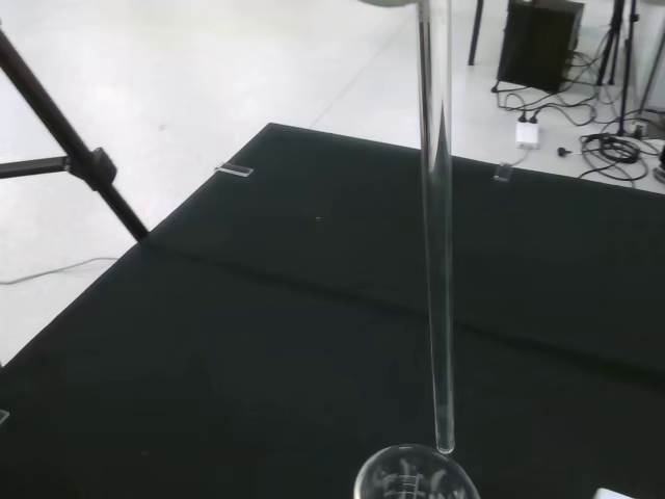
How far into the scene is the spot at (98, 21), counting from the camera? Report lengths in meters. 3.547 meters, roughly.
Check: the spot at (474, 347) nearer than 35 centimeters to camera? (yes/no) no
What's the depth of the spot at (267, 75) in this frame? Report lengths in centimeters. Close to 302.7 centimeters.
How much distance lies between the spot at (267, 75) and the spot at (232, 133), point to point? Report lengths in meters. ~0.607 meters
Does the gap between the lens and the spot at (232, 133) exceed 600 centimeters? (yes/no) no
